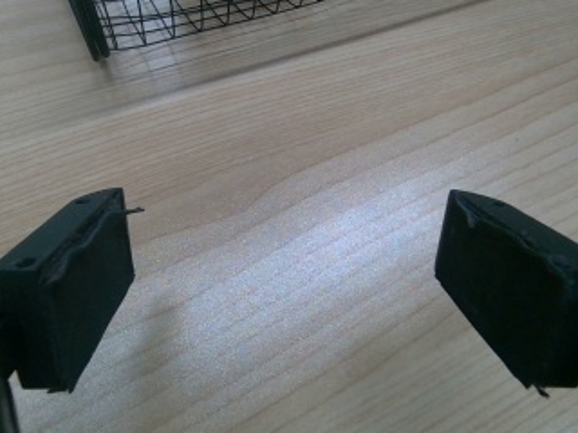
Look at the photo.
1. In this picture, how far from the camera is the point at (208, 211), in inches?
The point at (208, 211) sits about 5.5in away.
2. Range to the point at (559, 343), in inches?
It's 2.8in away.
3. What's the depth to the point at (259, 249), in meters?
About 0.136m.
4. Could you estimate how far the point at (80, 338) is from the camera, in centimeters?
7.2cm, roughly.
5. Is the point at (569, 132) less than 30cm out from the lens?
yes
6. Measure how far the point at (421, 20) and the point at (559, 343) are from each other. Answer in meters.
approx 0.188m
